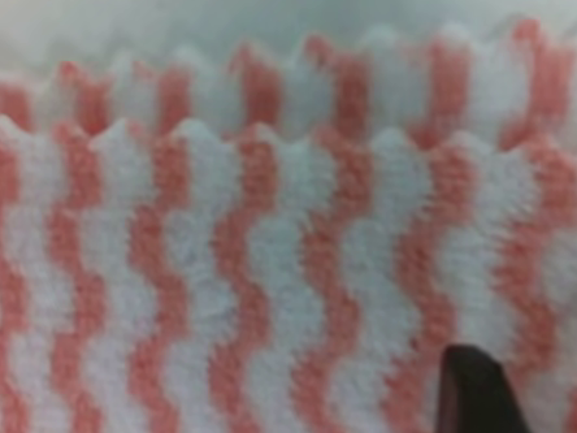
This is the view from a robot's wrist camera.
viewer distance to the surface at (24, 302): 14.1 cm.
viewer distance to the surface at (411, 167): 12.6 cm.
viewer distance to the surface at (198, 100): 13.3 cm.
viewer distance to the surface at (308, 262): 13.0 cm.
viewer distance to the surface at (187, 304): 13.5 cm.
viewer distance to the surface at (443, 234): 12.5 cm.
